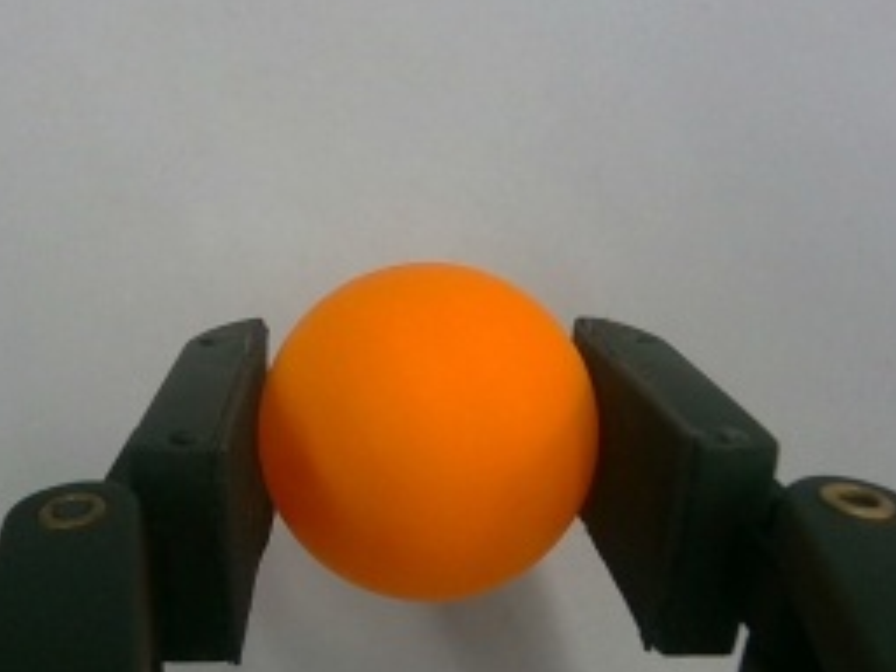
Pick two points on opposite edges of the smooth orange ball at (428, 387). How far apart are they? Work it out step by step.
Actual span ≈ 4.2 cm
Edge pixels: (428, 264), (428, 596)
Apparent span = 596 − 264 = 332 px
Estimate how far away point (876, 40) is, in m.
0.16
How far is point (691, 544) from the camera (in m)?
0.08
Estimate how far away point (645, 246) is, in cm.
14.7
